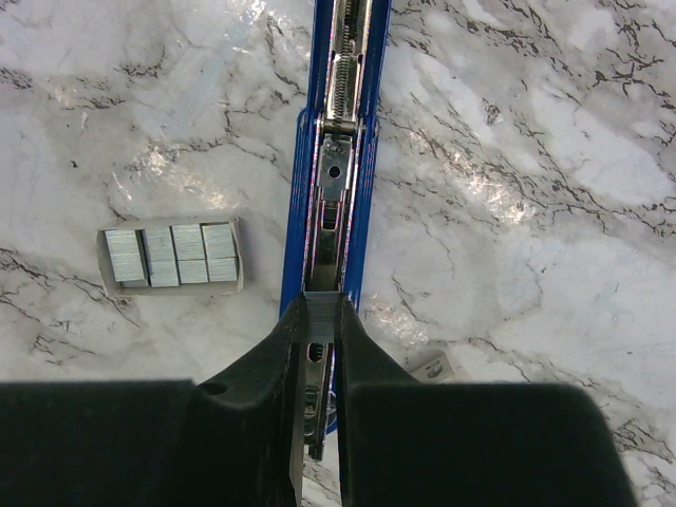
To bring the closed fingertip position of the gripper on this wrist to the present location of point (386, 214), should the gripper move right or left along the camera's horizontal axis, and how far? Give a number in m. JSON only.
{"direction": "right", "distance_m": 0.025}

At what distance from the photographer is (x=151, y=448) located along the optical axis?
3.2cm

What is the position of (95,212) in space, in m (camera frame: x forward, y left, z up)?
(0.176, 0.105, 0.018)

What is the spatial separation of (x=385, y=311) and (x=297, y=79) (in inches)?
4.13

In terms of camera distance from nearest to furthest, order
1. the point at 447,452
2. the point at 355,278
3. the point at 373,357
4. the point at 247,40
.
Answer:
1. the point at 447,452
2. the point at 373,357
3. the point at 247,40
4. the point at 355,278

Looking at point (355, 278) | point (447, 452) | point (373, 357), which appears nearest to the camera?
point (447, 452)

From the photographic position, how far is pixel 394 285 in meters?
0.187

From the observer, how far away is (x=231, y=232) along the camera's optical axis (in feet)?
0.566

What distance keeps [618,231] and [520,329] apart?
0.197 ft

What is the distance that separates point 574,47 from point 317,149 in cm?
10.7

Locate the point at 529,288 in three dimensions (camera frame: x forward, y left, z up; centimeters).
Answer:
(18.7, -8.6, -1.5)

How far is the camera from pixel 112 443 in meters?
0.031

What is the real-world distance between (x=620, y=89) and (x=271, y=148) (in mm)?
140

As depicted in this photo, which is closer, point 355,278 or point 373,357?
point 373,357

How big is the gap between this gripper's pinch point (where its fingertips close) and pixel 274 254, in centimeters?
4.5

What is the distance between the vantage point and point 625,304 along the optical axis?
19.0 centimetres

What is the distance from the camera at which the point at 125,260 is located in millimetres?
170

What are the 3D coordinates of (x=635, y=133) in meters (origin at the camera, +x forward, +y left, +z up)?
(0.167, -0.120, 0.050)

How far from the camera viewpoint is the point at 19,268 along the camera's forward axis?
0.183 meters

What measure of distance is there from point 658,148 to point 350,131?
0.428 feet

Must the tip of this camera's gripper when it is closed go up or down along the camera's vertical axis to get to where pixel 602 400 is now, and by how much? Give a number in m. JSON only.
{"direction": "down", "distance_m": 0.053}

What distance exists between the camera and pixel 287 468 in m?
0.077

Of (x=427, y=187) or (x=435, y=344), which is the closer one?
(x=427, y=187)

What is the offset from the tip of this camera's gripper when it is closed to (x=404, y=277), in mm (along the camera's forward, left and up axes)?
(36, -34, 10)

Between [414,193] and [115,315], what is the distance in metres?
0.146

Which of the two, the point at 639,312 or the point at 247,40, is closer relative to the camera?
the point at 247,40

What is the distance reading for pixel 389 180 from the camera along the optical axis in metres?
0.172
